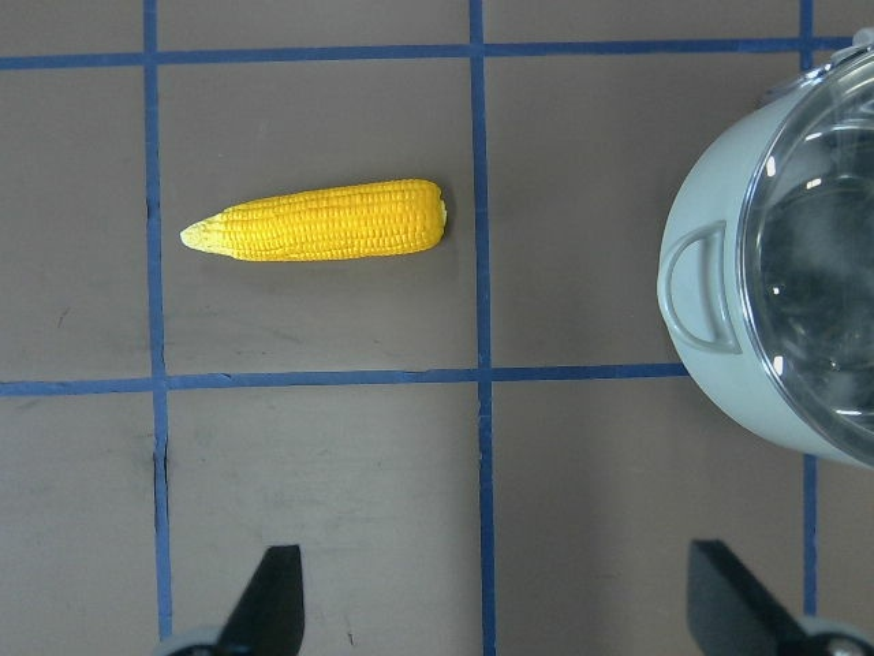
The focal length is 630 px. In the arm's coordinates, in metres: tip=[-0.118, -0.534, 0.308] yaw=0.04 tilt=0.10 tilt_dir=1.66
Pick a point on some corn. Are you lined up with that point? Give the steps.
Corn: pixel (396, 217)
Going straight down, the gripper lands at: (460, 407)
Gap right in the image ≈ -0.043 m
Gap up in the image ≈ 0.132 m
Image right, in the arm's axes = (cos(yaw), sin(yaw)) = (cos(0.04), sin(0.04)) = (0.999, 0.040)
Image up, in the arm's axes = (-sin(yaw), cos(yaw)) = (-0.040, 0.999)
Move = gap right × image right + gap up × image up = -0.043 × (0.999, 0.040) + 0.132 × (-0.040, 0.999) = (-0.048, 0.130) m
Target = tip + move = (-0.118, -0.534) + (-0.048, 0.130) = (-0.166, -0.404) m
Length of the move = √((-0.048)² + 0.130²) = 0.139 m
Lined up (within 0.02 m)? 0.139 ≥ 0.02, so no
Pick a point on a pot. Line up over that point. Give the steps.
Pot: pixel (732, 228)
Going straight down, the gripper lands at: (460, 407)
Gap right in the image ≈ 0.143 m
Gap up in the image ≈ 0.110 m
Image right, in the arm's axes = (cos(yaw), sin(yaw)) = (cos(0.04), sin(0.04)) = (0.999, 0.040)
Image up, in the arm's axes = (-sin(yaw), cos(yaw)) = (-0.040, 0.999)
Move = gap right × image right + gap up × image up = 0.143 × (0.999, 0.040) + 0.110 × (-0.040, 0.999) = (0.138, 0.116) m
Target = tip + move = (-0.118, -0.534) + (0.138, 0.116) = (0.020, -0.418) m
Length of the move = √(0.138² + 0.116²) = 0.180 m
Lined up before moving (within 0.02 m)? 0.180 ≥ 0.02, so no
